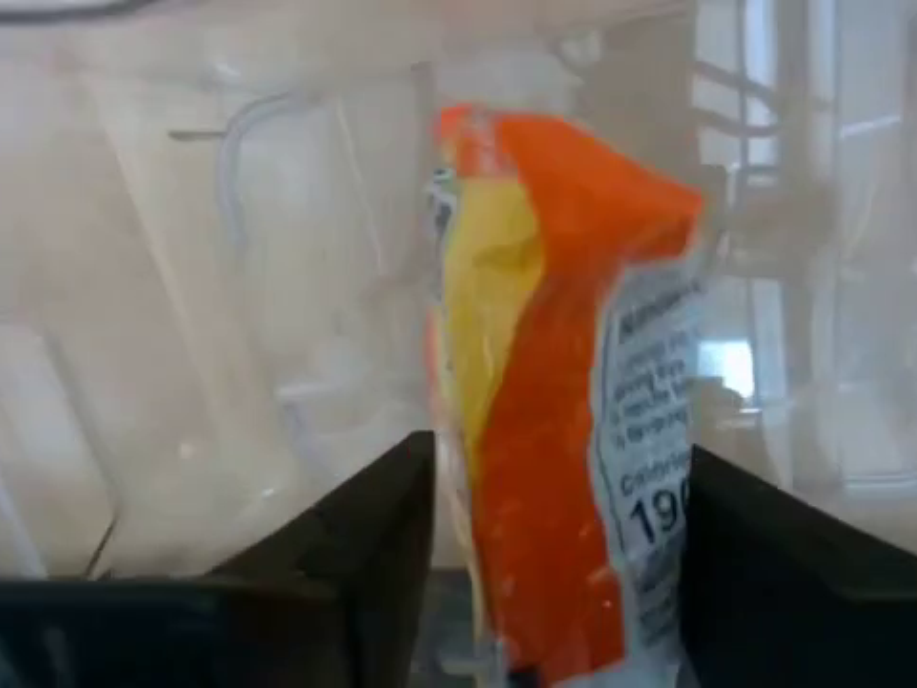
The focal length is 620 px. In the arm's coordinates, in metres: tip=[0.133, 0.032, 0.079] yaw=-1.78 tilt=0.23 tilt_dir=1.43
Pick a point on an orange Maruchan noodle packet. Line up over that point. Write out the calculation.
Orange Maruchan noodle packet: pixel (558, 476)
Going straight down, the gripper lands at: (535, 451)
Error right in the picture ≈ 0.007 m
Error up in the picture ≈ 0.016 m, after correcting for the viewing angle (in raw pixels, the point is below the landing spot)
Picture right, in the arm's axes = (cos(yaw), sin(yaw)) = (cos(-1.78), sin(-1.78)) = (-0.208, -0.978)
Picture up, in the arm's axes = (-sin(yaw), cos(yaw)) = (0.978, -0.208)
Move = error right · picture right + error up · picture up = 0.007 · (-0.208, -0.978) + 0.016 · (0.978, -0.208) = (0.014, -0.010) m
Goal = tip + move = (0.133, 0.032) + (0.014, -0.010) = (0.147, 0.022) m
Length of the move = √(0.014² + (-0.010)²) = 0.017 m
Lined up already (within 0.02 m)? 0.017 < 0.02, so yes
